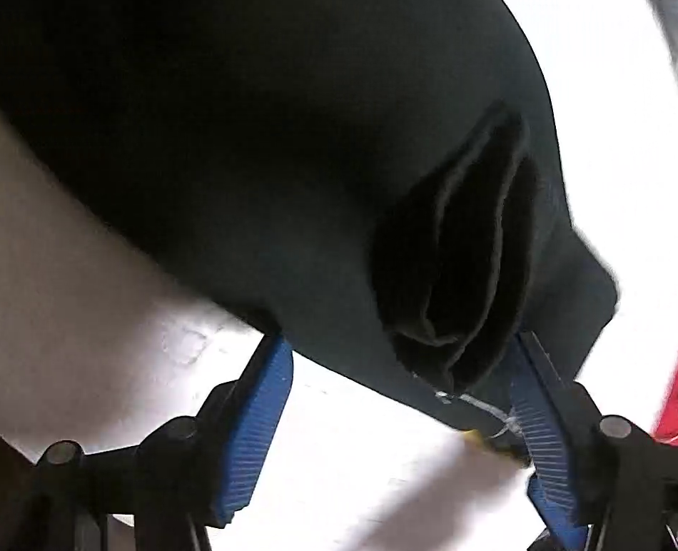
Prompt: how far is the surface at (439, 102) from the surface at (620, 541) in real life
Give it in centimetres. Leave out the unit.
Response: 13.9

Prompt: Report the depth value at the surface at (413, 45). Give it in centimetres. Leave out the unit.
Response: 13.1

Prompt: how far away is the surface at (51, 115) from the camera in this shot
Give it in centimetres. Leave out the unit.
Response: 9.0

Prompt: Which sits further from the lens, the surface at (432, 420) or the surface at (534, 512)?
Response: surface at (534, 512)

